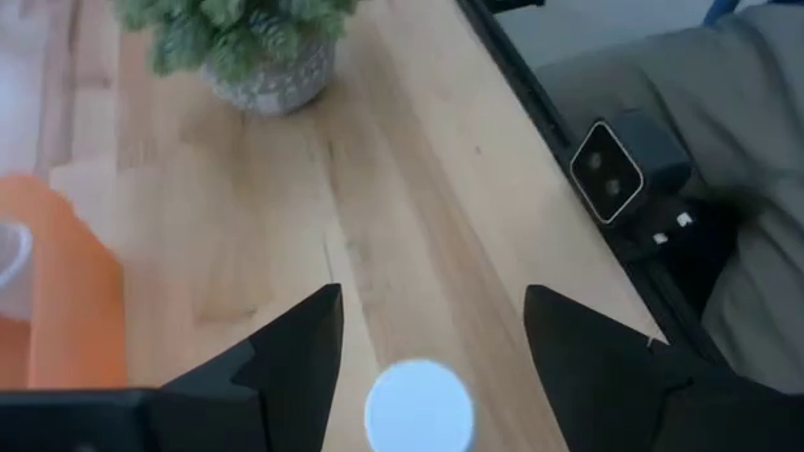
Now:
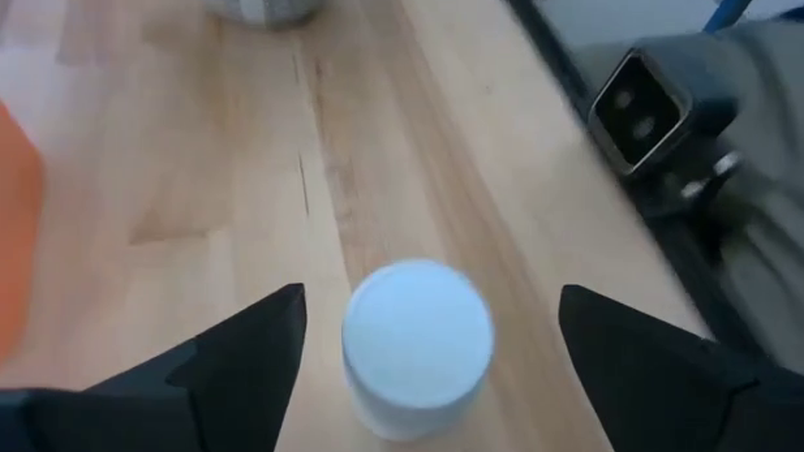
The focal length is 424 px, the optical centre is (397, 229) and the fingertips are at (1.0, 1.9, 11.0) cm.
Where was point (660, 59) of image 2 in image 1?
[620, 130]
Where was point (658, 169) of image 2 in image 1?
[631, 221]
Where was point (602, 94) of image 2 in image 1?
[578, 154]
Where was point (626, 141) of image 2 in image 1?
[600, 197]
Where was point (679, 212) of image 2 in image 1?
[655, 256]
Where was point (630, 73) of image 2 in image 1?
[598, 139]
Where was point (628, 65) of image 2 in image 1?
[596, 132]
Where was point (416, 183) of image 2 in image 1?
[420, 248]
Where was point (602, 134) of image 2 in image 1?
[581, 188]
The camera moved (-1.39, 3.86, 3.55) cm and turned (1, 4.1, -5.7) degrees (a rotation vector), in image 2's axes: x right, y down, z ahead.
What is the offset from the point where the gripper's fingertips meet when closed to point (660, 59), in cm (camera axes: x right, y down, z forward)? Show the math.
Same point in image 1: (620, 130)
Lens distortion: small
With the camera's turn undone = (620, 130) rotated by (-1, -4.1, 5.7) degrees = (590, 161)
Disparity in y = 161 - 59 = 102 px
Pixels from centre = 161 - 229 = -68 px
Depth = (focal length * move down - pixels from centre * move ahead) / disparity = (424 * 3.86 - (-68) * 3.55) / 102 = (1636.64 - (-241.4)) / 102 = 1878.04 / 102 = 18.4 cm
Right of the camera ~ 11.6 cm
Down from the camera ~ -7.5 cm
Offset = (right, down, depth) - fingertips = (11.6, -7.5, 18.4) - (1.0, 1.9, 11.0) = (10.6, -9.4, 7.4) cm
Between the fingers? no
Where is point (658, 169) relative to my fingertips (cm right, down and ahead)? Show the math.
Same point in image 1: (631, 221)
Lens distortion: small
With the camera's turn undone = (631, 221) rotated by (-1, -4.1, 5.7) degrees = (592, 250)
Disparity in y = 250 - 169 = 81 px
Pixels from centre = 250 - 229 = 21 px
Depth = (focal length * move down - pixels from centre * move ahead) / disparity = (424 * 3.86 - 21 * 3.55) / 81 = (1636.64 - 74.55) / 81 = 1562.09 / 81 = 19.3 cm
Right of the camera ~ 12.0 cm
Down from the camera ~ -2.8 cm
Offset = (right, down, depth) - fingertips = (12.0, -2.8, 19.3) - (1.0, 1.9, 11.0) = (11.0, -4.7, 8.3) cm
Between the fingers? no
